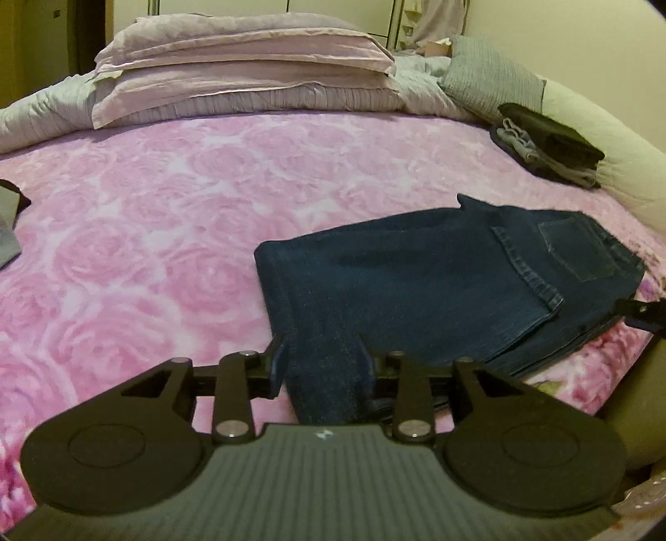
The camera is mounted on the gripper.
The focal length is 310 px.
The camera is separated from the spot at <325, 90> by 66.0 cm.
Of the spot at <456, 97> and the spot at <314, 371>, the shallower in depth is the spot at <314, 371>.
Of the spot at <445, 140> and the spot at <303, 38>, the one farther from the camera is the spot at <445, 140>.
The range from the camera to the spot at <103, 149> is 48.8 cm.
